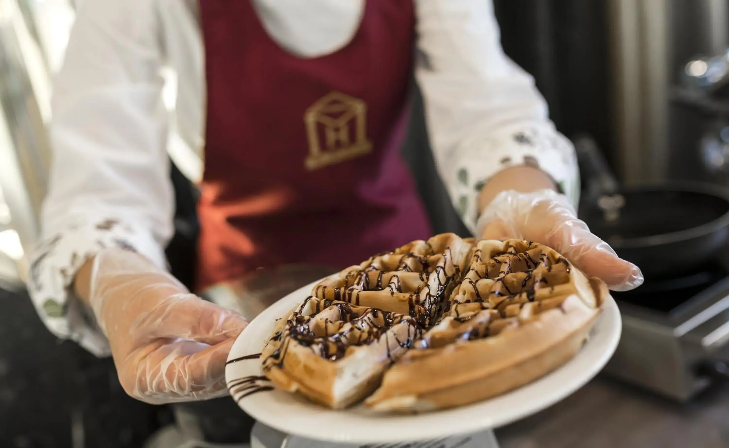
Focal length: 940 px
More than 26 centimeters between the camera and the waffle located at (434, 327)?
Yep
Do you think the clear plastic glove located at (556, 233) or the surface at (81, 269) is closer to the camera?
The clear plastic glove located at (556, 233) sits closer.
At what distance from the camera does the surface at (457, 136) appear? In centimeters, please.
Estimated at 77.7 centimeters.
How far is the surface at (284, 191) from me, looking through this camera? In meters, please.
Estimated at 0.821 meters.
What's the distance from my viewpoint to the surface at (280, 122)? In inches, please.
Roughly 31.2 inches from the viewpoint.
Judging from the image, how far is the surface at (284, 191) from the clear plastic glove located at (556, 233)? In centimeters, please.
About 31.5 centimeters, straight-line.
